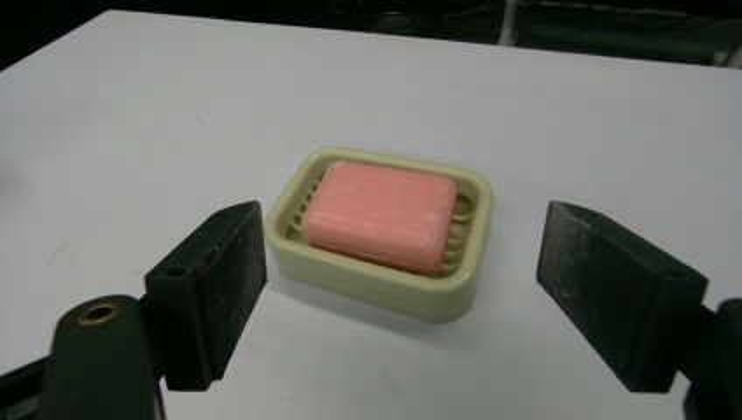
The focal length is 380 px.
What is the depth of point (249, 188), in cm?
28.5
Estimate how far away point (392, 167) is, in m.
0.239
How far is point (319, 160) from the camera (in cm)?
24.9
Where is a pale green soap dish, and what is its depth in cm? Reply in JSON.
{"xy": [434, 298], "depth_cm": 18.6}
